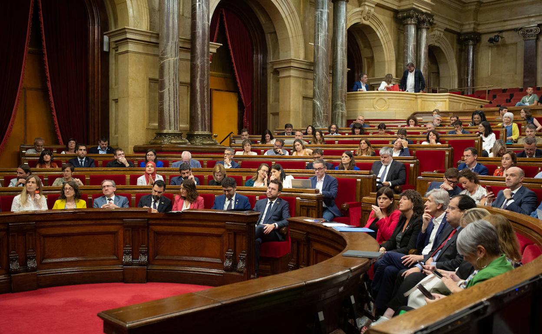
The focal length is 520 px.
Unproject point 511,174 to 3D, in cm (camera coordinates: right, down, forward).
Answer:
(204, 6, 444)

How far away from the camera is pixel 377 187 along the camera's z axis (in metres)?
6.20

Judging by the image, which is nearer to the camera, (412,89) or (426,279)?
(426,279)

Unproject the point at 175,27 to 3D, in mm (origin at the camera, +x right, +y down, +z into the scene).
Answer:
(-1714, -2502, 9430)

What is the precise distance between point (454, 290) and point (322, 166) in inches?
136

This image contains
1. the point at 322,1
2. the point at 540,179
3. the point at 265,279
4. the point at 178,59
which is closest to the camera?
the point at 265,279

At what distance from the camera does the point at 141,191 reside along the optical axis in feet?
18.7

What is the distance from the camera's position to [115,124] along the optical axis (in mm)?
10148

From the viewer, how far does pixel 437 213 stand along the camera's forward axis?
380 cm

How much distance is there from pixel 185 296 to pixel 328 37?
11264mm

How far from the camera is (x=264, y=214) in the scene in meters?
5.01

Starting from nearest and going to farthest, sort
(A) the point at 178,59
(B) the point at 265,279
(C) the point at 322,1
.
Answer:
(B) the point at 265,279, (A) the point at 178,59, (C) the point at 322,1

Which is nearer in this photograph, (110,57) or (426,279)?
(426,279)

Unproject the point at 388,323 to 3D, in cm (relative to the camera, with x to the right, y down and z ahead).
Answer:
(31, 41, 138)

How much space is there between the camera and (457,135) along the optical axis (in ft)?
25.2

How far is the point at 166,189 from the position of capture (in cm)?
573

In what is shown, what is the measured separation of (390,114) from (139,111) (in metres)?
6.39

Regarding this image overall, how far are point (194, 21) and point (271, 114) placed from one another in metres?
4.24

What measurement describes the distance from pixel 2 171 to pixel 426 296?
234 inches

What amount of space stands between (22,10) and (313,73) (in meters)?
6.37

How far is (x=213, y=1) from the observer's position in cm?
1098

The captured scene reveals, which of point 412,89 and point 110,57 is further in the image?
point 412,89

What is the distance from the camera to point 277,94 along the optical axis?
43.7 ft
